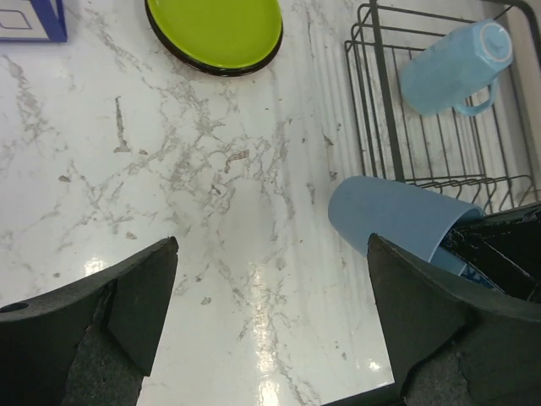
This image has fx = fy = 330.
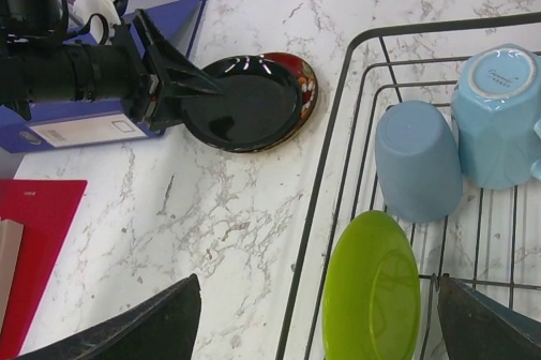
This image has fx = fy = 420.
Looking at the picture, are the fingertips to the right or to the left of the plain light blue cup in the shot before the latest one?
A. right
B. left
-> B. left
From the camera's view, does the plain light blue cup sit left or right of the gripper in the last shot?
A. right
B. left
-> A. right
